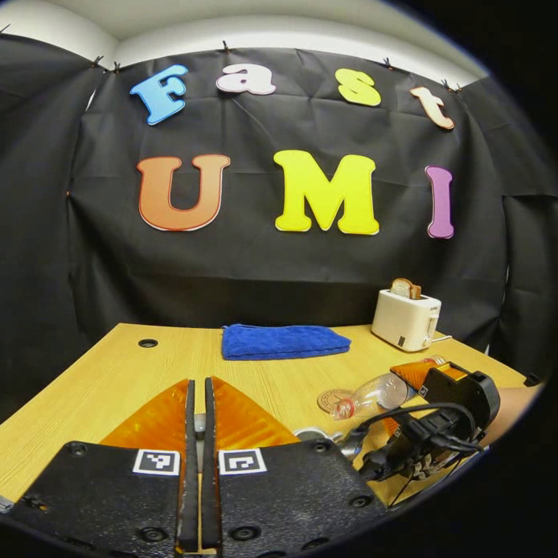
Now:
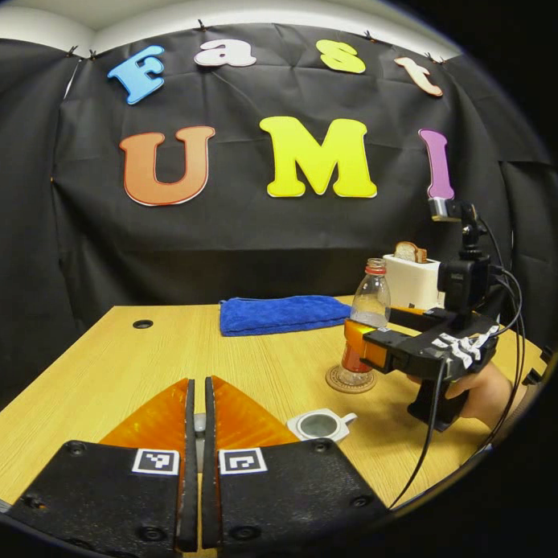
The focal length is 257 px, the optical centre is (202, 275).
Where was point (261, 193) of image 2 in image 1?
[269, 226]
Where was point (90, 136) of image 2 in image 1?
[108, 153]
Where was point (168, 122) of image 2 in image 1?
[185, 147]
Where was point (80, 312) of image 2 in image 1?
[86, 326]
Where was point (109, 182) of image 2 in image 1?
[124, 203]
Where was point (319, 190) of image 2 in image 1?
[324, 226]
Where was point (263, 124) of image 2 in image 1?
[277, 157]
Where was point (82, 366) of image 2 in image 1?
[89, 379]
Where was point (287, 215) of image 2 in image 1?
[292, 248]
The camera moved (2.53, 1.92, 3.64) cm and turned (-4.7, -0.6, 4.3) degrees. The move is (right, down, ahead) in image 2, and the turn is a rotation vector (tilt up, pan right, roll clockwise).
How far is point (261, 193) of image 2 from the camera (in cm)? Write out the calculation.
Same point in image 1: (269, 226)
Lens distortion: too large to triangulate
Depth by eye ~ 66.8 cm
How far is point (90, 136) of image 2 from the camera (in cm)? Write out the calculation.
Same point in image 1: (108, 153)
Lens distortion: too large to triangulate
Depth by eye ~ 70.4 cm
